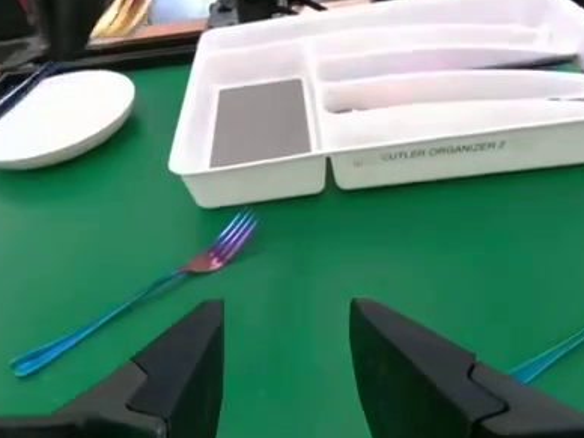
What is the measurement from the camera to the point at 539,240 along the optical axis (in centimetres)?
36.0

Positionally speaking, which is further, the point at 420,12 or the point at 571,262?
the point at 420,12

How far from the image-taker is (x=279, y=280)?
0.353 meters

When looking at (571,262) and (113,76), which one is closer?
(571,262)

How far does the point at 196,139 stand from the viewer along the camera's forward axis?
1.498 feet

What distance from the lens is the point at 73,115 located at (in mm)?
578

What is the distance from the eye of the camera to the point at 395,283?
1.118 ft

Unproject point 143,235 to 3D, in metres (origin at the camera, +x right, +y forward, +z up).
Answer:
(-0.126, 0.404, -0.014)

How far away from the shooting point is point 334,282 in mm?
347

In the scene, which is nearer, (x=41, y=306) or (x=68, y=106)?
(x=41, y=306)

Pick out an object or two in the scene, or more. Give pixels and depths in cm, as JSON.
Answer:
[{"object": "fork", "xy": [151, 292], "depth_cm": 35.5}]

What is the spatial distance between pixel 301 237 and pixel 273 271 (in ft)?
0.133

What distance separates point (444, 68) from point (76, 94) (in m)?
0.436

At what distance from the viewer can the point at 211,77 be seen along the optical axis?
0.569m

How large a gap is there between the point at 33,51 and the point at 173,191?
19.02 inches

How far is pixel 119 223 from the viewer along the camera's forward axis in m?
0.420

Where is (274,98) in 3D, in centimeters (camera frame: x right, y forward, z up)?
(-2.1, 55.2, 13.4)

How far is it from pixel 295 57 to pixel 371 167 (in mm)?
242
